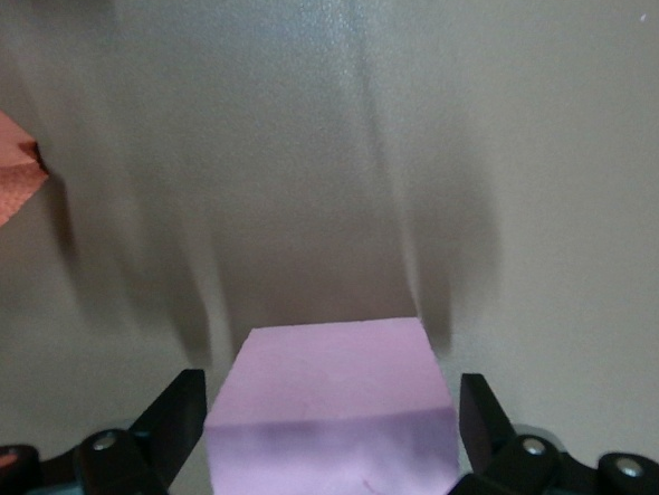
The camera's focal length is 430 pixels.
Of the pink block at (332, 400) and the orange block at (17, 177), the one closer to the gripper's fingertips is the pink block.
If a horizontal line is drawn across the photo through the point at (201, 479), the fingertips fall above it.
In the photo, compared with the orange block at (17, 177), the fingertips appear lower.
